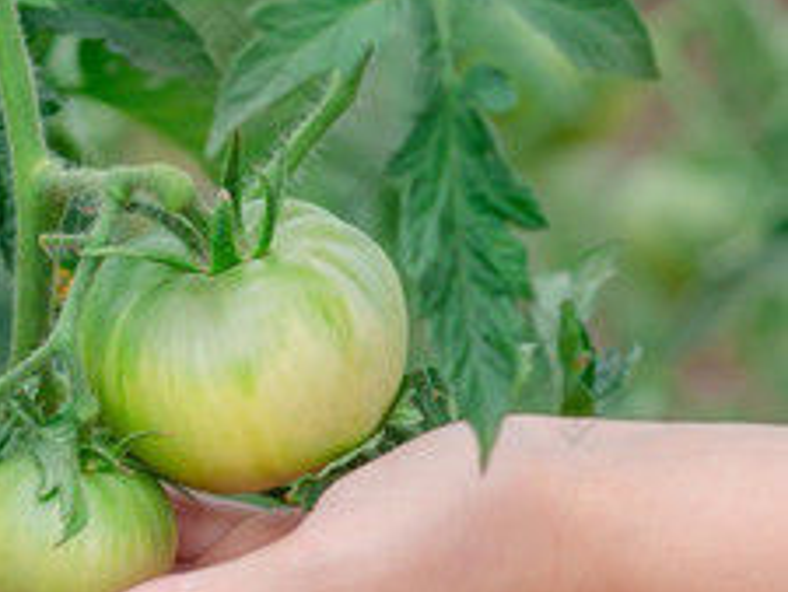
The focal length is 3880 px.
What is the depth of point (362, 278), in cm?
88.8
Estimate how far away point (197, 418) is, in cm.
88.0
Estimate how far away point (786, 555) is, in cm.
93.1
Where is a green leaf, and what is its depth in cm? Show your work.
Location: (464, 250)
Edges: (443, 75), (488, 443)
Span in the image = √((488 - 443)² + (443 - 75)²) = 371 px
Real span ≈ 7.4 cm
Depth = focal length × real span / span in the image = 3880 × 7.4 / 371 = 77.4 cm
